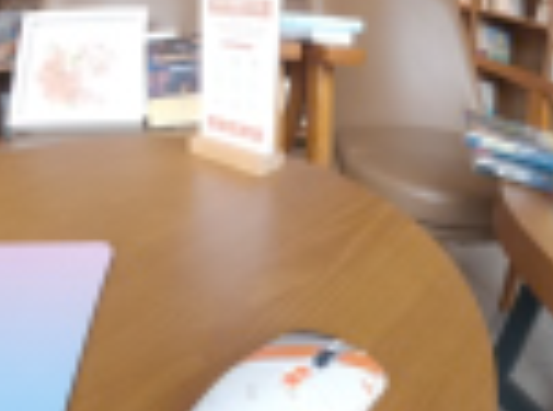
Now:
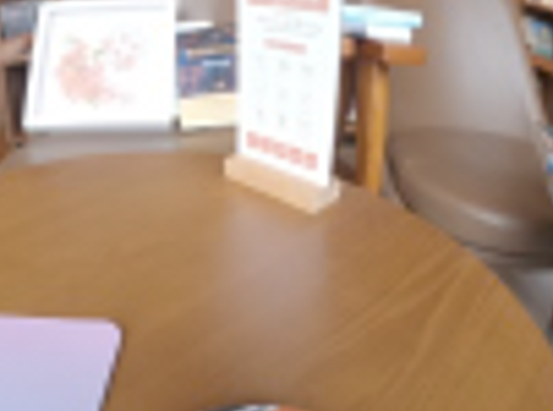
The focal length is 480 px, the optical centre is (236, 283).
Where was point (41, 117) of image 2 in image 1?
[23, 117]
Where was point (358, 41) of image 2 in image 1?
[304, 45]
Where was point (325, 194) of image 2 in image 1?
[270, 161]
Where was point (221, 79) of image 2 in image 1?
[186, 82]
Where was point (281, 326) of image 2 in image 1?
[233, 245]
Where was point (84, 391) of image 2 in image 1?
[84, 286]
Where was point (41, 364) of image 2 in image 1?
[49, 271]
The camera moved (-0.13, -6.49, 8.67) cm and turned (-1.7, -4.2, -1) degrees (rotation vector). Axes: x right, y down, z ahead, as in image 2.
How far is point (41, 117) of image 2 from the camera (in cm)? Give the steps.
Same point in image 1: (23, 117)
Lens distortion: too large to triangulate
Estimated depth ≈ 81.7 cm
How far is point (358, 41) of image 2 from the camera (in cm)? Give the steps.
Same point in image 1: (304, 45)
Lens distortion: too large to triangulate
Estimated depth ≈ 62.4 cm
